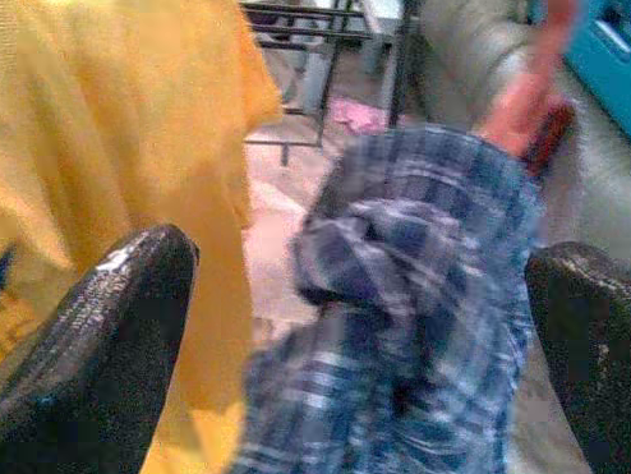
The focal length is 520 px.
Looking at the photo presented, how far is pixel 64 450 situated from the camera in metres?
0.06

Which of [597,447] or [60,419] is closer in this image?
[60,419]

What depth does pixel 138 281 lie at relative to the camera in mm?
74

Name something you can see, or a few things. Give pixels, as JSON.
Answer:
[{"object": "blue checked shirt", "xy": [406, 354]}]

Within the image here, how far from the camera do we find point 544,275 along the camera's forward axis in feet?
0.32

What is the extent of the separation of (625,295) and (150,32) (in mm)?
216

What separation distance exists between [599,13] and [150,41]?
0.79m

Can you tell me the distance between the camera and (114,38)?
20.8 cm

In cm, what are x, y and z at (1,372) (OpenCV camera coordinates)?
(-3.8, 1.6, 6.1)

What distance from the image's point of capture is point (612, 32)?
0.76 meters

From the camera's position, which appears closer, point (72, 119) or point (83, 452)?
point (83, 452)

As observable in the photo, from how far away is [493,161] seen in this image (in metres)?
0.25

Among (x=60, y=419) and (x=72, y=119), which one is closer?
(x=60, y=419)

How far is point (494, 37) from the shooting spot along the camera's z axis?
1.01 metres

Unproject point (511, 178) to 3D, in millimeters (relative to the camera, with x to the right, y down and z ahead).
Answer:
(94, -28, 251)

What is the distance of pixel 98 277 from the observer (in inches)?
2.90

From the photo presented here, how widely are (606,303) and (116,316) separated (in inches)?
2.79
